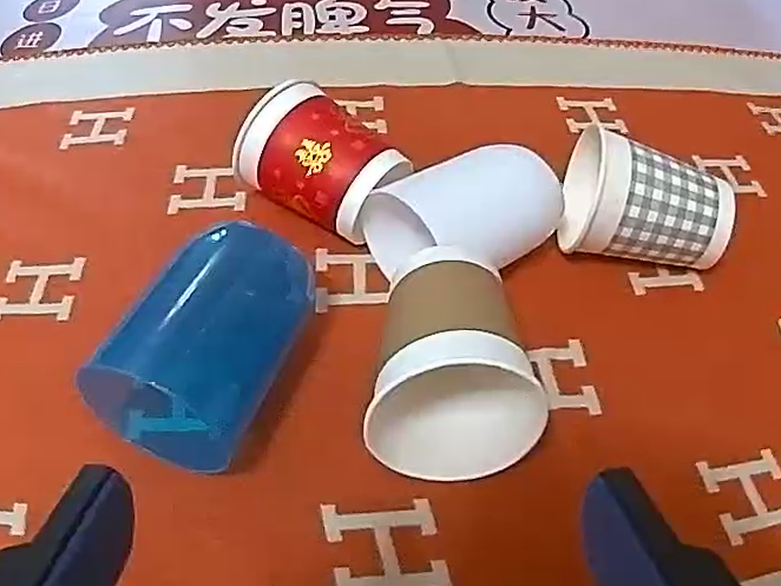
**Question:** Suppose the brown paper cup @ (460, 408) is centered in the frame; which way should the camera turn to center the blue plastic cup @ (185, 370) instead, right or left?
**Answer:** left

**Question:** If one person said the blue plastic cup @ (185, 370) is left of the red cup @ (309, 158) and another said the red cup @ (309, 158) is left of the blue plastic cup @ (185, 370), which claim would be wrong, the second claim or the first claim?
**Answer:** the second claim

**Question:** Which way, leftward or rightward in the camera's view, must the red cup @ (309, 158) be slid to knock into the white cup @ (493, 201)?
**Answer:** rightward

